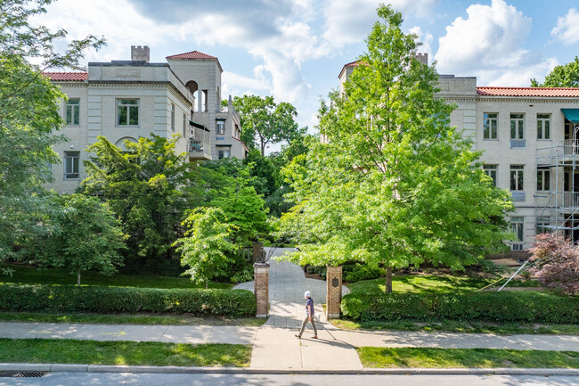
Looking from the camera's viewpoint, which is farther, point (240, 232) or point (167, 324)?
point (240, 232)

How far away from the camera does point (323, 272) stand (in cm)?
2048

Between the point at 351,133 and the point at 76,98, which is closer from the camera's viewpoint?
the point at 351,133

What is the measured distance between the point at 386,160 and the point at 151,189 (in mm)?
11400

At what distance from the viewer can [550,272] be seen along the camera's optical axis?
14.7m

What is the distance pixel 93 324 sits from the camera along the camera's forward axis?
497 inches

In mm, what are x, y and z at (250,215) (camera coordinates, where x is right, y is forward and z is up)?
(-2234, 22094, -1284)

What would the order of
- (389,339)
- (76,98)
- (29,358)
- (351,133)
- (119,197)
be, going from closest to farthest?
(29,358)
(389,339)
(351,133)
(119,197)
(76,98)

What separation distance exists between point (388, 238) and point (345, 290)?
6242 millimetres

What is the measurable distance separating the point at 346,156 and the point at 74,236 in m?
10.7

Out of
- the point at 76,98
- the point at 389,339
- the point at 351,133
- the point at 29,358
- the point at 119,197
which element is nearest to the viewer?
the point at 29,358

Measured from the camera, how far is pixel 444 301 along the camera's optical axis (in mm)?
13711

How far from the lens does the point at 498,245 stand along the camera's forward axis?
16.3 meters

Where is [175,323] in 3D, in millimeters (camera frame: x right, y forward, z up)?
(-3862, 12930, -4387)

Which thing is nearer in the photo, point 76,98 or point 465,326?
point 465,326

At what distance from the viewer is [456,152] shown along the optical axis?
13.5m

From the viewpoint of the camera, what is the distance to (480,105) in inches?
958

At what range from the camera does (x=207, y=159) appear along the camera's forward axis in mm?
28812

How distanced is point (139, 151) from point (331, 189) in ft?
36.2

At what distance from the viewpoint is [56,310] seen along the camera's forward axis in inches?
529

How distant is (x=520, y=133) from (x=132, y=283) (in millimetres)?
24515

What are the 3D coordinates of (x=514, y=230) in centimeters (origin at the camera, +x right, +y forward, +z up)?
(1433, 2442, -238)

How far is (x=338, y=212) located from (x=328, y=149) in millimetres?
3282
